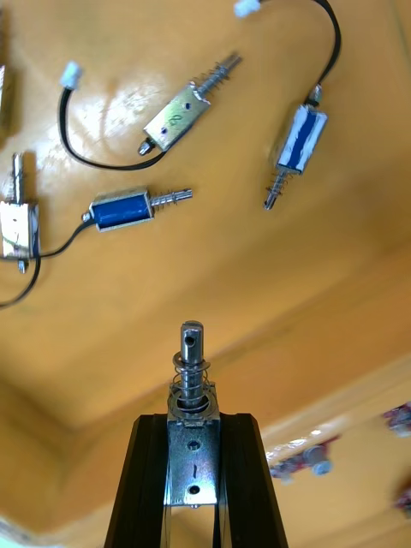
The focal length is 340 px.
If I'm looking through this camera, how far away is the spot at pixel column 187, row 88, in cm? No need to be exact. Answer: About 15 centimetres.
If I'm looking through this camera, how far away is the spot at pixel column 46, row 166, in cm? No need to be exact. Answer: About 17 centimetres.
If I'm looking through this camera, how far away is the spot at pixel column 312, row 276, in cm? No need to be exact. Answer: About 21 centimetres.
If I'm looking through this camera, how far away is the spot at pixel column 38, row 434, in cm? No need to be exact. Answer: About 24 centimetres.
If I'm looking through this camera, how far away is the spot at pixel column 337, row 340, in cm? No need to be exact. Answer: About 18 centimetres.
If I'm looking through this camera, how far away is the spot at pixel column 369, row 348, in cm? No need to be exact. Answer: About 17 centimetres.
